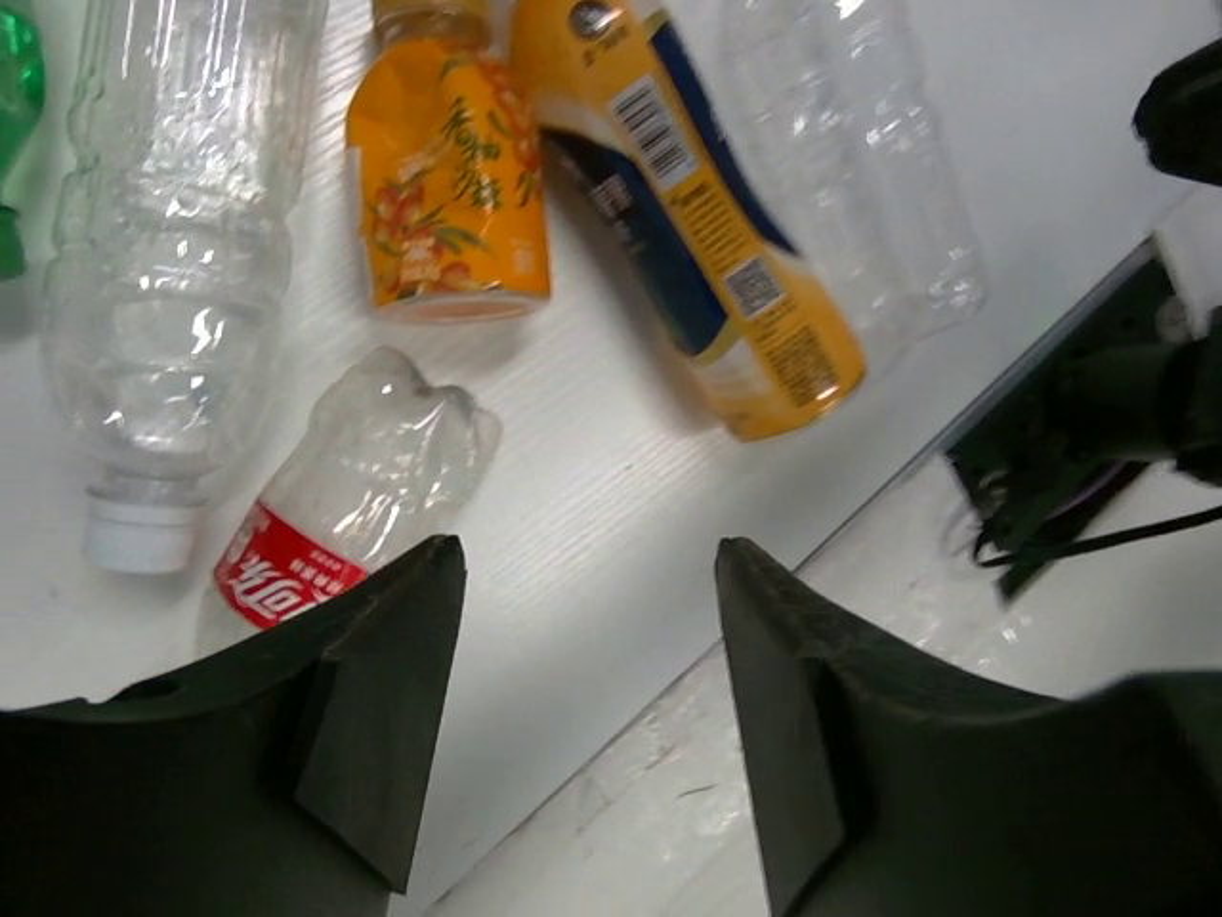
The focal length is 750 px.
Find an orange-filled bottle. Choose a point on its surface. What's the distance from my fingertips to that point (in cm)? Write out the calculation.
Where the fingertips would meet: at (587, 550), depth ~ 14.9 cm
Orange-filled bottle: at (443, 132), depth ~ 23.6 cm
Ahead = object depth - fingertip depth = 23.6 - 14.9 = 8.7 cm
Right of the fingertips ~ -4.9 cm
Down from the fingertips ~ -12.3 cm
Total distance = sqrt(ahead**2 + right**2 + down**2) = sqrt(8.7**2 + (-4.9)**2 + (-12.3)**2) = 15.8 cm
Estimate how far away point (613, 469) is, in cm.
32.3
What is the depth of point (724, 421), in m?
0.310
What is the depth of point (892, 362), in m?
0.376
